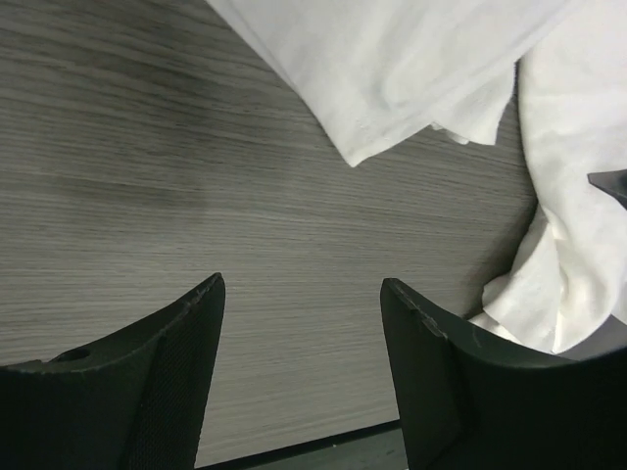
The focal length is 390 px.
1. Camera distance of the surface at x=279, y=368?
Somewhere near 25.8cm.
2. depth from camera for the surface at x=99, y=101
Depth: 12.9cm.
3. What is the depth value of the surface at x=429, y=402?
Roughly 9.4cm from the viewpoint.
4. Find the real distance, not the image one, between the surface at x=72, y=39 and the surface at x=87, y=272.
~9.1cm
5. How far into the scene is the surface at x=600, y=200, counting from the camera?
23.5cm or so.
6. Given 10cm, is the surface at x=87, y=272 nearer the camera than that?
no
